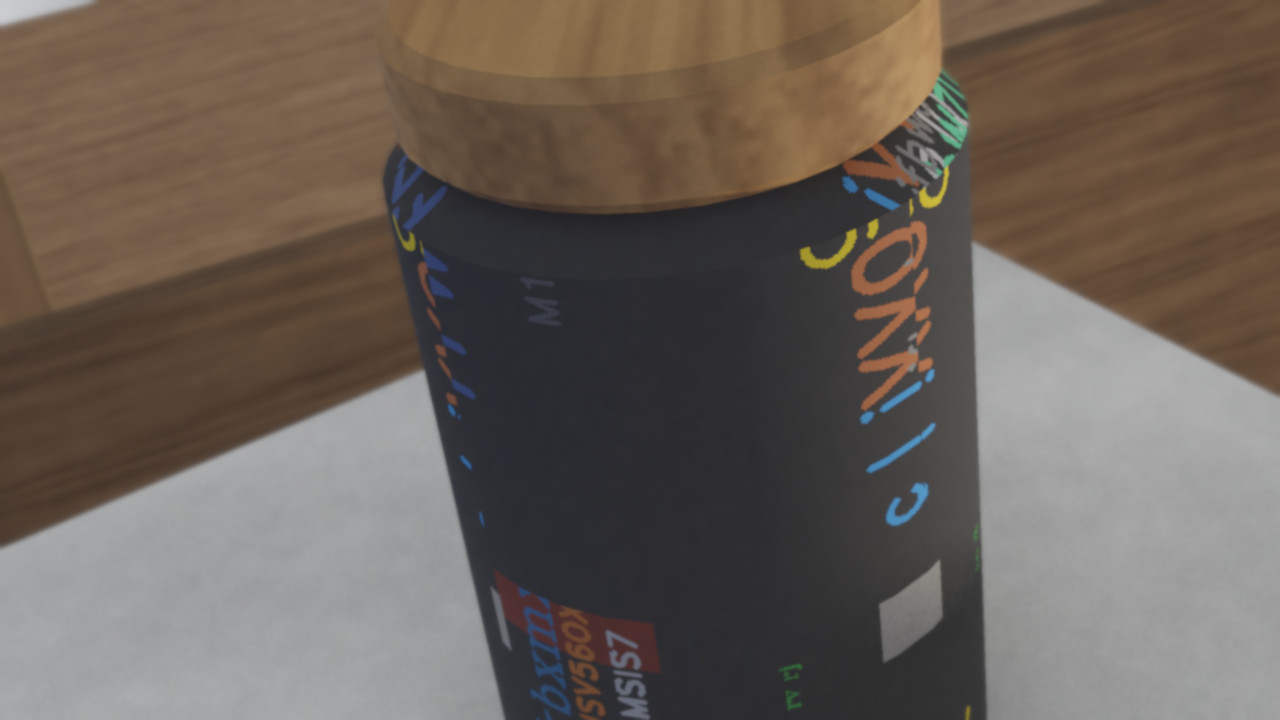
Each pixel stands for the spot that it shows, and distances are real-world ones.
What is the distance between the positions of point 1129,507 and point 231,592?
6.01 inches

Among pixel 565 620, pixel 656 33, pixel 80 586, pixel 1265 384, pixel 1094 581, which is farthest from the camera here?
pixel 1265 384

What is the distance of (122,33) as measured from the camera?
14.218 feet

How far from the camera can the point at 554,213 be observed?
0.18 metres

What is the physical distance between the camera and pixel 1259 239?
960mm

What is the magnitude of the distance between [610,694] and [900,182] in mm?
72

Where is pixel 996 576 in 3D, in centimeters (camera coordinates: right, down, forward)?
(5.7, 3.5, 27.9)

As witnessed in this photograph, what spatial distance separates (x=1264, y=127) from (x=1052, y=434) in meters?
0.68

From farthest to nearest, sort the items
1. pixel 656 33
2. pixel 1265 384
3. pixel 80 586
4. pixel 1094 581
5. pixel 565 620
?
pixel 1265 384 → pixel 80 586 → pixel 1094 581 → pixel 565 620 → pixel 656 33

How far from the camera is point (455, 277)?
187 millimetres

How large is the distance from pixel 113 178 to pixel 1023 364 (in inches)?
136.78

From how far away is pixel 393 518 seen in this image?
313 mm

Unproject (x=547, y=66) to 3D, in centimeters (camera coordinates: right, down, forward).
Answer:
(-0.9, -2.9, 17.4)

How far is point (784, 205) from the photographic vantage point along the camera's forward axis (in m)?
0.18

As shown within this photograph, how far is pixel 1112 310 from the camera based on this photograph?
0.94m

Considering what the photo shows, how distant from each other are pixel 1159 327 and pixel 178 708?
775 millimetres

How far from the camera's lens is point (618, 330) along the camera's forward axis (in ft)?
0.59

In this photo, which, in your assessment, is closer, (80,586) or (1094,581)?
(1094,581)

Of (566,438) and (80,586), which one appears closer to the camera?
(566,438)

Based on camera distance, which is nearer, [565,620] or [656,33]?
[656,33]

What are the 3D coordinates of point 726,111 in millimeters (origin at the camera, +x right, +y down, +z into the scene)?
(8, -24, 170)

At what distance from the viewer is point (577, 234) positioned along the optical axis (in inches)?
7.03

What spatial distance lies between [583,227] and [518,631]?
0.06m
